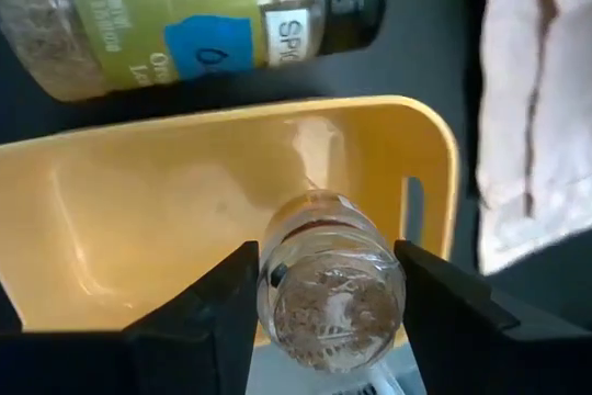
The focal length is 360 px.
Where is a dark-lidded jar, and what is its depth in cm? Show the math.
Location: (98, 47)
Edges: (14, 50), (344, 50)
Size in the image = 344 − 14 = 330 px
Actual size ≈ 9.4 cm
Distance = focal length × actual size / size in the image = 360 × 9.4 / 330 = 10.3 cm
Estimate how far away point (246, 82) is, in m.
0.149
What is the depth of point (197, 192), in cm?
16.0
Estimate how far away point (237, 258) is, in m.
0.090
